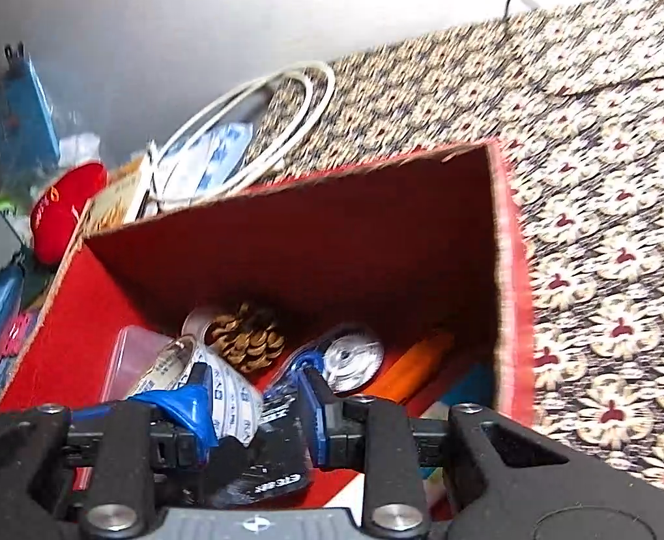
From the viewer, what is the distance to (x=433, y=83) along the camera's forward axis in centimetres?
45.9

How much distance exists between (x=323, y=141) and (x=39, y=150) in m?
0.533

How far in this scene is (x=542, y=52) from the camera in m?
0.410

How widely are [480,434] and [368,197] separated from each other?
16.9 cm

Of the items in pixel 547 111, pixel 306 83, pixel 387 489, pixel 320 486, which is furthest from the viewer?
pixel 306 83

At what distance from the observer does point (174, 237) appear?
0.971 ft

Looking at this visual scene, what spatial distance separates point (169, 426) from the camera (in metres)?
0.097

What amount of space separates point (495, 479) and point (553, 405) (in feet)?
0.677

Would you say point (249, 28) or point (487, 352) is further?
point (249, 28)

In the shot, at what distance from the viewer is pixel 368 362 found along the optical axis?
299 mm

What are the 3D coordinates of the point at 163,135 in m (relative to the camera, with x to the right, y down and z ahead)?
(-0.277, -0.225, 0.752)

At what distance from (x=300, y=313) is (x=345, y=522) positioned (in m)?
0.271

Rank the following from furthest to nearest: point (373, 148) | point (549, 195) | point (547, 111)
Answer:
point (373, 148), point (547, 111), point (549, 195)

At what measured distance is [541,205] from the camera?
31.9 centimetres

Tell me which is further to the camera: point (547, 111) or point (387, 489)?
point (547, 111)

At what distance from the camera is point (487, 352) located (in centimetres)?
27.0

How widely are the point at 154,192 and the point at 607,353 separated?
516 mm

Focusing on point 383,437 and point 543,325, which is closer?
point 383,437

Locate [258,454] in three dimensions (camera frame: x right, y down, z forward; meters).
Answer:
(-0.042, 0.111, 0.274)

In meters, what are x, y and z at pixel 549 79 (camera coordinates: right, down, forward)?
(0.203, -0.168, 0.384)

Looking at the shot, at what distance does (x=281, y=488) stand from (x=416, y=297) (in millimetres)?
137

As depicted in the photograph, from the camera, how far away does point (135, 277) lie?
0.341m

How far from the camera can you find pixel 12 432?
70mm
